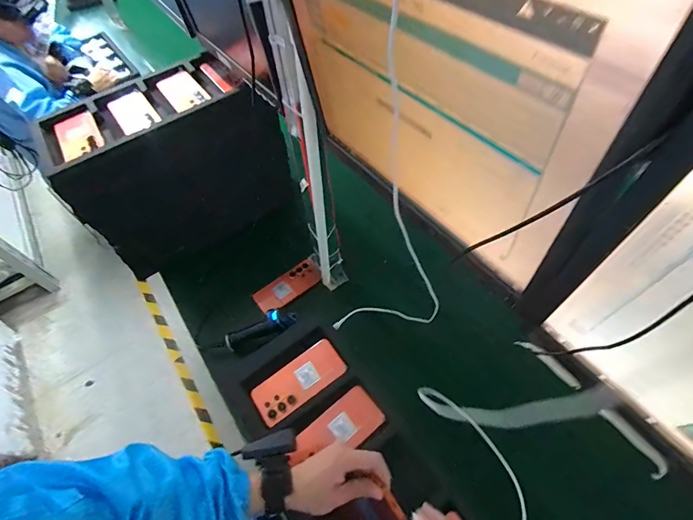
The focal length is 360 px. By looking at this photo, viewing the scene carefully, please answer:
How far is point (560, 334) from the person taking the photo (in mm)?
324

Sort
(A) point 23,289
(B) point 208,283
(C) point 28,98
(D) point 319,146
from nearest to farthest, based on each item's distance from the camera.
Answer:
(D) point 319,146, (B) point 208,283, (C) point 28,98, (A) point 23,289

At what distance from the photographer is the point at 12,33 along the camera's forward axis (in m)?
1.26

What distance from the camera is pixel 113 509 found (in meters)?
0.33

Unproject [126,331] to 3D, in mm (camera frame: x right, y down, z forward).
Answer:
(-1026, 333, 1656)

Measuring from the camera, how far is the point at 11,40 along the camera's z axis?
125.0 cm

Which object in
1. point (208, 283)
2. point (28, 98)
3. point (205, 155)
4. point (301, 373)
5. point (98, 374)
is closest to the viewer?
point (301, 373)

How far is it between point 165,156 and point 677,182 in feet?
2.72

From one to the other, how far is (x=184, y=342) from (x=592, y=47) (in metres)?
1.74

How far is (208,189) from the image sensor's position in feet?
2.86

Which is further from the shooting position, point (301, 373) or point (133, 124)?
point (133, 124)

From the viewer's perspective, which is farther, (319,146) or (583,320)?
(319,146)

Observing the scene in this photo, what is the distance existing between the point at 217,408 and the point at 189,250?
2.643ft

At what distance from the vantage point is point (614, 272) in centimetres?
24.0

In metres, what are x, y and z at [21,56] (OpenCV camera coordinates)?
(-1.231, -0.769, 1.348)

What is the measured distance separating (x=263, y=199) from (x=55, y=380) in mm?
1289

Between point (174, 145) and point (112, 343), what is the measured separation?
1.26 metres

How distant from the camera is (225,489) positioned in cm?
39.7

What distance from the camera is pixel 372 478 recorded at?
1.433 feet

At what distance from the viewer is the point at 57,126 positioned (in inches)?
30.54

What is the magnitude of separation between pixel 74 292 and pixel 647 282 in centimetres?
227.6

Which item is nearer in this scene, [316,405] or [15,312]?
[316,405]

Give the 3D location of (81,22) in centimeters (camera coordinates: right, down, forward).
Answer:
(-135.3, -121.5, 182.1)
